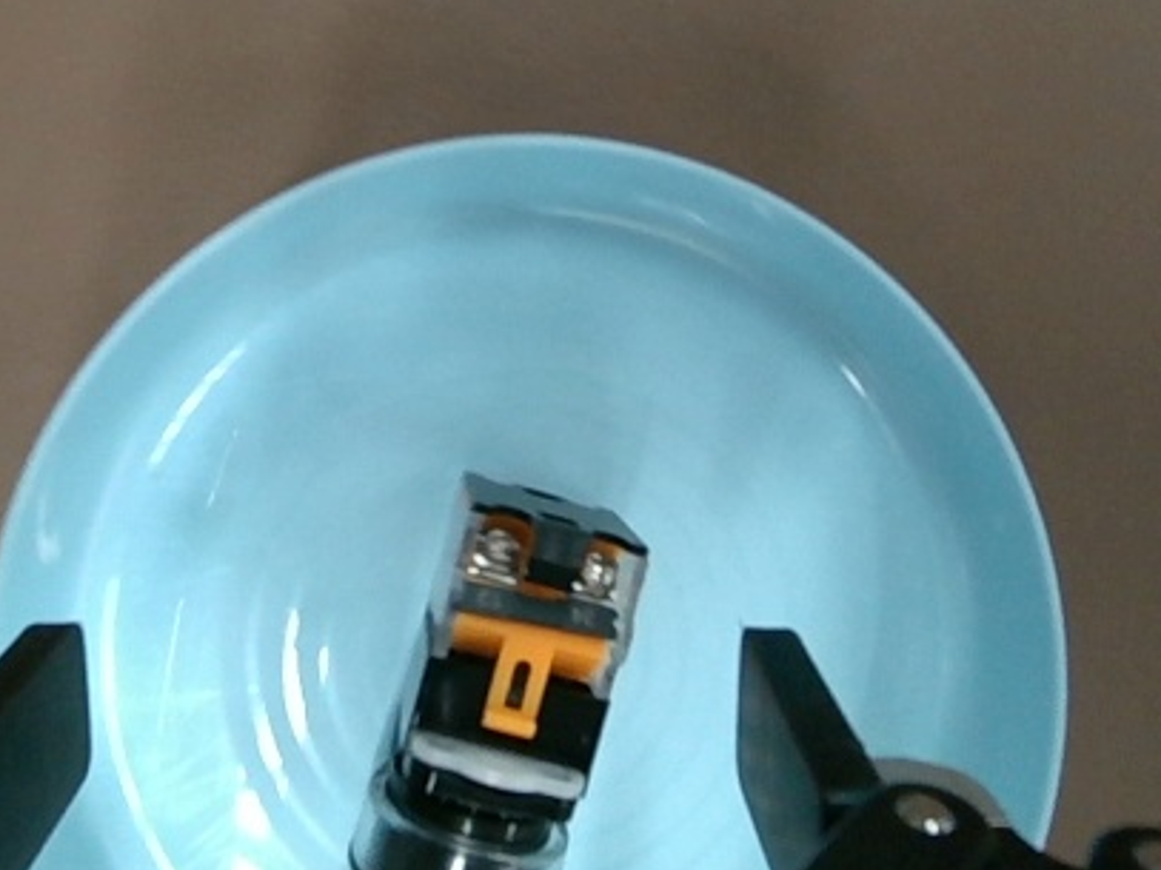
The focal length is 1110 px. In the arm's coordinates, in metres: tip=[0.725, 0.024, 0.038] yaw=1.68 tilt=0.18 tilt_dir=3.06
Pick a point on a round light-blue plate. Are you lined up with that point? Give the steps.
Round light-blue plate: pixel (820, 429)
Spot straight below the gripper: (417, 679)
Gap right in the image ~ 0.074 m
Gap up in the image ~ 0.035 m
Image right, in the arm's axes = (cos(yaw), sin(yaw)) = (cos(1.68), sin(1.68)) = (-0.109, 0.994)
Image up, in the arm's axes = (-sin(yaw), cos(yaw)) = (-0.994, -0.109)
Move = gap right * image right + gap up * image up = 0.074 * (-0.109, 0.994) + 0.035 * (-0.994, -0.109) = (-0.043, 0.070) m
Goal = tip + move = (0.725, 0.024) + (-0.043, 0.070) = (0.682, 0.094) m
Distance to move = sqrt((-0.043)**2 + 0.070**2) = 0.082 m
Lined up (within 0.02 m)? 0.082 >= 0.02, so no
